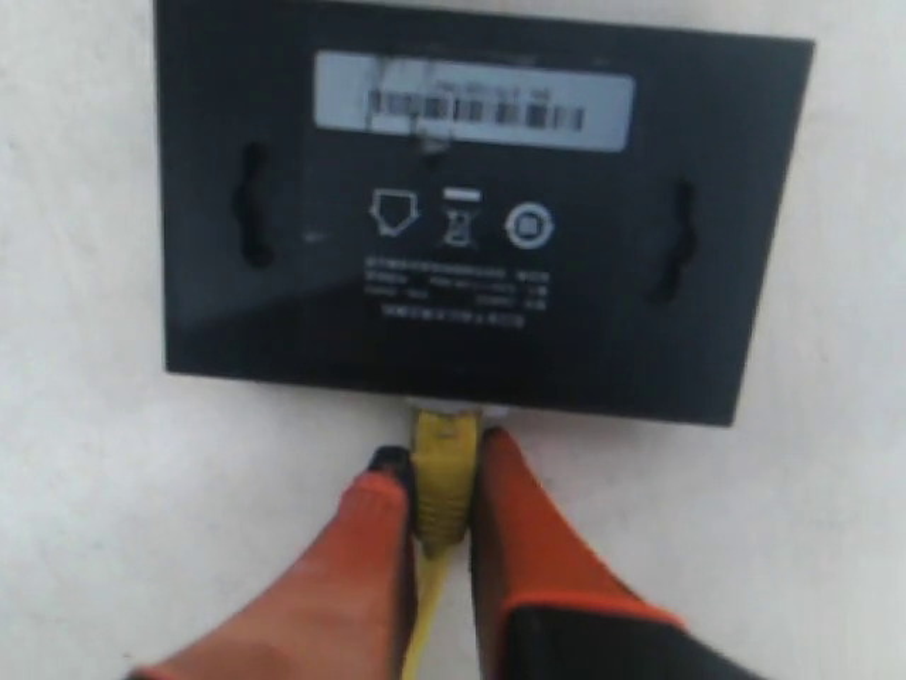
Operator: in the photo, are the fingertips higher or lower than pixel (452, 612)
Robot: Higher.
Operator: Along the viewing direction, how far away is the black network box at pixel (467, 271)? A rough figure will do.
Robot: 9 cm.
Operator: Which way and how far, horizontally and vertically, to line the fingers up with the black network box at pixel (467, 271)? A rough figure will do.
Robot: Right: 0 cm; up: 4 cm.
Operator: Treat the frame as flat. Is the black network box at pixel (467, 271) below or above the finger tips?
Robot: Above.
